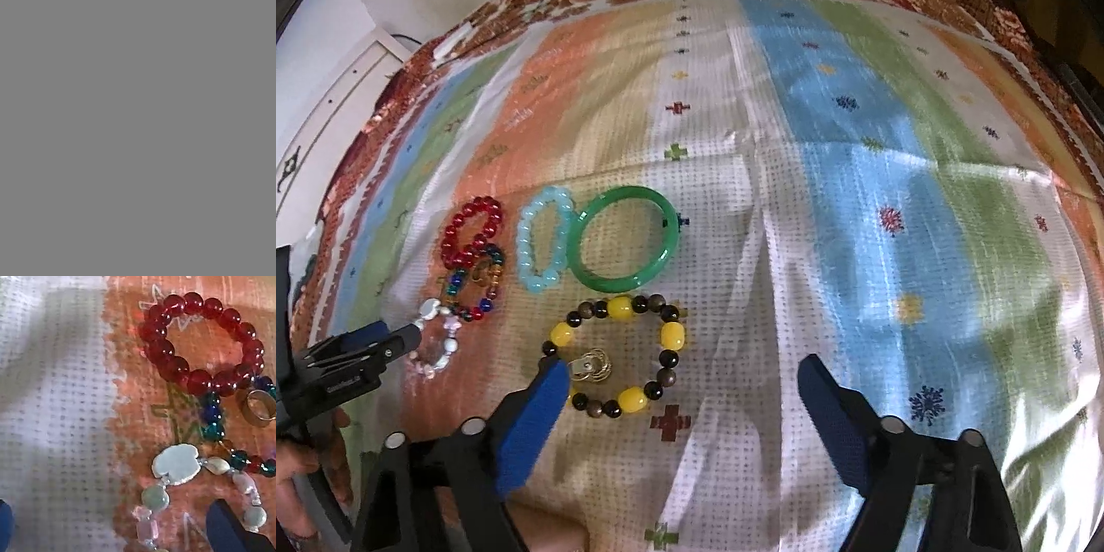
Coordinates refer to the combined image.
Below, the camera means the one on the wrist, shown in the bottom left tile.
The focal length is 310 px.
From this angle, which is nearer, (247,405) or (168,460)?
(168,460)

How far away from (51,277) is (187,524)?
6.17 inches

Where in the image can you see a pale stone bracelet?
(169, 511)

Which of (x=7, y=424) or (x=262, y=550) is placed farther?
(x=7, y=424)

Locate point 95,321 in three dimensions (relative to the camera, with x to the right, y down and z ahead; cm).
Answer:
(-2.3, -5.1, 16.3)

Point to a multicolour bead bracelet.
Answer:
(255, 440)

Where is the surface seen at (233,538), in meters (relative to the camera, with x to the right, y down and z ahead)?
(0.031, 0.039, 0.090)

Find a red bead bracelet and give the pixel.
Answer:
[199, 344]

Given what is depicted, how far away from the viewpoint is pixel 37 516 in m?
0.12

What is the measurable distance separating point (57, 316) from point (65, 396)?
4.9cm

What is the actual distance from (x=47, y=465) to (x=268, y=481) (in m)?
0.11

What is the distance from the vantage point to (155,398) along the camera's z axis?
0.498ft

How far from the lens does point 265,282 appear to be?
209 millimetres

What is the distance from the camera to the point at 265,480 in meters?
0.15

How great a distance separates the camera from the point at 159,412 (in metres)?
0.15

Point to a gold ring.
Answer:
(261, 407)

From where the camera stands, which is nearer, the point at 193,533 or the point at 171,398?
the point at 193,533

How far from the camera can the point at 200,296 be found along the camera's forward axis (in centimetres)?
18.1

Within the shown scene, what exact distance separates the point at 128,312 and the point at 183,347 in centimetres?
3.7

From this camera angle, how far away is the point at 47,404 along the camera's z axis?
0.14 m

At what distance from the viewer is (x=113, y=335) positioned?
162mm
